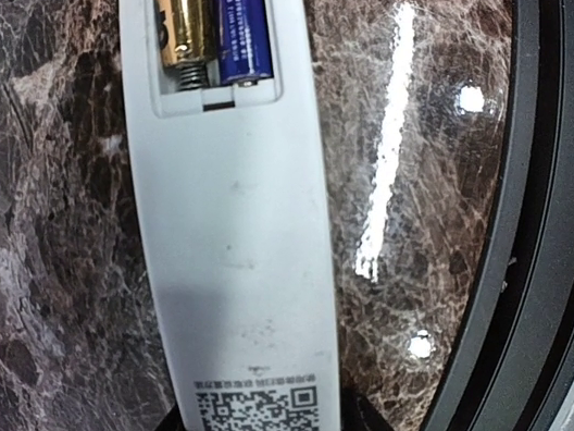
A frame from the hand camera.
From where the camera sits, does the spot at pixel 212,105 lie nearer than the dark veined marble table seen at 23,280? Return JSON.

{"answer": true}

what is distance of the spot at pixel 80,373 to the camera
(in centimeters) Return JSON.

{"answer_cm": 9.2}

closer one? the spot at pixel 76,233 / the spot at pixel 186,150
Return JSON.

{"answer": "spot at pixel 186,150"}

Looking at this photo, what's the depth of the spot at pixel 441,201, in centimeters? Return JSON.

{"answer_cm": 8.8}

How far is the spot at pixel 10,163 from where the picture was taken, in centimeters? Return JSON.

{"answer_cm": 8.3}

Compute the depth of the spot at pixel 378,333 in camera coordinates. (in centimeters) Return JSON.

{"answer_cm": 9.2}

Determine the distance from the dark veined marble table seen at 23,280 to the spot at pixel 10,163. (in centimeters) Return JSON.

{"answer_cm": 3.4}

